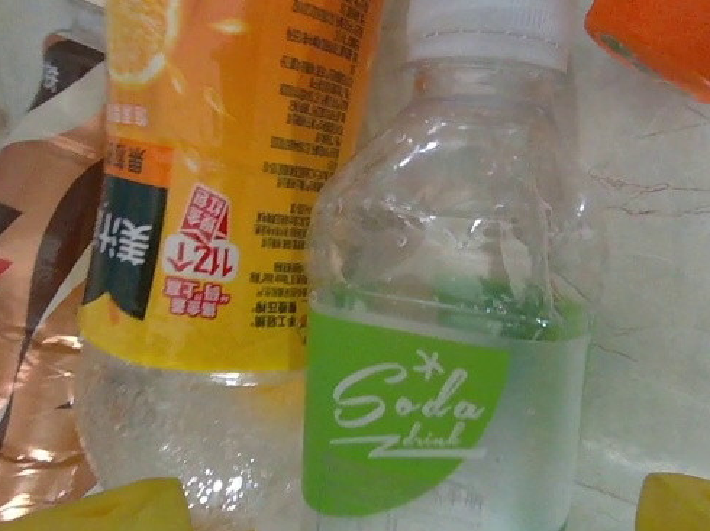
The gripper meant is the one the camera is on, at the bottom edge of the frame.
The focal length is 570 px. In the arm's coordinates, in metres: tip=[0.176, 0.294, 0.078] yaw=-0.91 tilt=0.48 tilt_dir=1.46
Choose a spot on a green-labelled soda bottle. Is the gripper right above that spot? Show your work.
Green-labelled soda bottle: at (438, 376)
Where the gripper would land: (426, 484)
Gap right in the picture ~ 0.002 m
Gap up in the picture ~ 0.021 m
Picture right, in the arm's axes = (cos(yaw), sin(yaw)) = (cos(-0.91), sin(-0.91)) = (0.614, -0.790)
Picture up, in the arm's axes = (-sin(yaw), cos(yaw)) = (0.790, 0.614)
Move = gap right * picture right + gap up * picture up = 0.002 * (0.614, -0.790) + 0.021 * (0.790, 0.614) = (0.018, 0.011) m
Target = tip + move = (0.176, 0.294) + (0.018, 0.011) = (0.194, 0.305) m
Length of the move = sqrt(0.018**2 + 0.011**2) = 0.021 m
Lined up (within 0.02 m)? 0.021 >= 0.02, so no
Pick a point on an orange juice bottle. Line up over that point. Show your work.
Orange juice bottle: at (220, 159)
Where the gripper would land: (426, 484)
Gap right in the picture ~ -0.043 m
Gap up in the picture ~ 0.059 m
Picture right, in the arm's axes = (cos(yaw), sin(yaw)) = (cos(-0.91), sin(-0.91)) = (0.614, -0.790)
Picture up, in the arm's axes = (-sin(yaw), cos(yaw)) = (0.790, 0.614)
Move = gap right * picture right + gap up * picture up = -0.043 * (0.614, -0.790) + 0.059 * (0.790, 0.614) = (0.020, 0.070) m
Target = tip + move = (0.176, 0.294) + (0.020, 0.070) = (0.196, 0.364) m
Length of the move = sqrt(0.020**2 + 0.070**2) = 0.073 m
Already lined up (within 0.02 m)? 0.073 >= 0.02, so no
